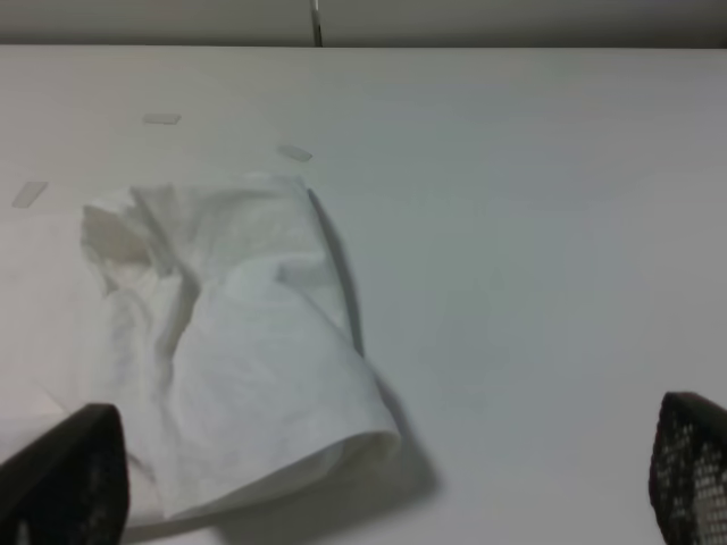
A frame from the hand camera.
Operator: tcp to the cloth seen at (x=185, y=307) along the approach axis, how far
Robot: ~29.3 centimetres
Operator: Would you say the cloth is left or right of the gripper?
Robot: left
